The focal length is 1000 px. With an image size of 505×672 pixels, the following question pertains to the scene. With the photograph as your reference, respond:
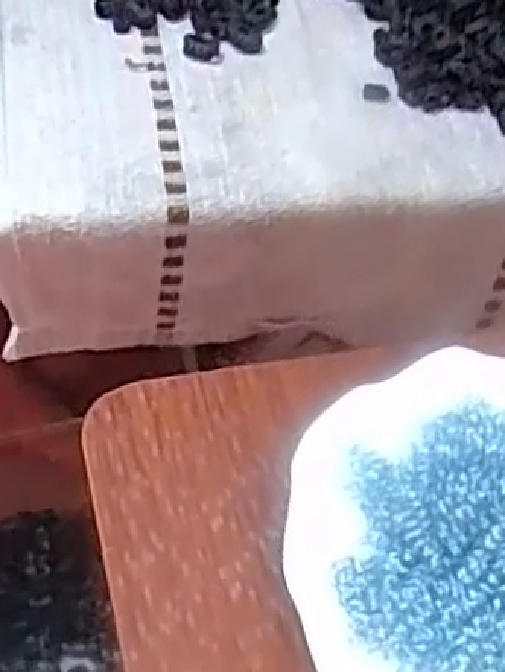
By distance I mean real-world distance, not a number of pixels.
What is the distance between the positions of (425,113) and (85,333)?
0.243 metres

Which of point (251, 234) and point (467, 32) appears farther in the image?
point (467, 32)

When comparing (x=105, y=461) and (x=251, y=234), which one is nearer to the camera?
(x=105, y=461)

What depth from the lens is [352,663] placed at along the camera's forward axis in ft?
1.051

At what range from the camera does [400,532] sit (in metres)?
0.350

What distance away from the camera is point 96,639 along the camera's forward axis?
87.7 cm

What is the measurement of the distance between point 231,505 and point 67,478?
55.2 centimetres

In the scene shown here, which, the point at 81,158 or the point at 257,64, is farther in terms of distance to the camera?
the point at 257,64

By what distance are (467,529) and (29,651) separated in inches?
24.60

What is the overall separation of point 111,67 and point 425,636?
0.405 meters

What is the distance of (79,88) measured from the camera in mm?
591

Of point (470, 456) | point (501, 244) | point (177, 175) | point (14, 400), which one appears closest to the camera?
point (470, 456)

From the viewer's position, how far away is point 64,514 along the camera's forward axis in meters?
0.923

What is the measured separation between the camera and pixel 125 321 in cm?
59.7

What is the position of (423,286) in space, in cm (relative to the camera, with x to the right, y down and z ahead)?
(10.5, -3.0, 61.4)

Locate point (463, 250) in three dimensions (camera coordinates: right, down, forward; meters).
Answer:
(0.125, -0.051, 0.594)

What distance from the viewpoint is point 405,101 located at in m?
0.609

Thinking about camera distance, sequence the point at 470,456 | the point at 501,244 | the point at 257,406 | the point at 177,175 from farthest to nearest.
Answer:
the point at 501,244 > the point at 177,175 > the point at 257,406 > the point at 470,456

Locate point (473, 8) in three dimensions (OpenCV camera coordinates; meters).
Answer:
(0.139, -0.205, 0.631)

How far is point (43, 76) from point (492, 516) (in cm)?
38.6

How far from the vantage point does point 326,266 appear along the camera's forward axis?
586mm

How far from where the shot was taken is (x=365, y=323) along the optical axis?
63.3 cm

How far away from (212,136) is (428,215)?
0.129m
